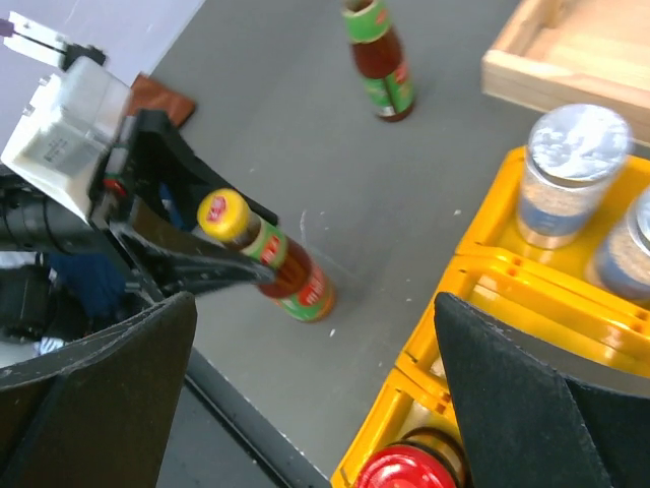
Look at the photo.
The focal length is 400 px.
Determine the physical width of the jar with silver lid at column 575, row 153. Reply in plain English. A grasp on the jar with silver lid at column 575, row 153 requires a jaw opening of about 5.9 centimetres.
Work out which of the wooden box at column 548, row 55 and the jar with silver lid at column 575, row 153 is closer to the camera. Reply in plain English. In the depth comparison of the wooden box at column 548, row 55 and the jar with silver lid at column 575, row 153, the closer one is the jar with silver lid.
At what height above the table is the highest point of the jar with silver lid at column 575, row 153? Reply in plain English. The top of the jar with silver lid at column 575, row 153 is 15.3 centimetres above the table.
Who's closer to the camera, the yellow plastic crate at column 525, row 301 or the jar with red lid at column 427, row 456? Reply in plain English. Of the two, the yellow plastic crate at column 525, row 301 and the jar with red lid at column 427, row 456, the one nearest the camera is the jar with red lid.
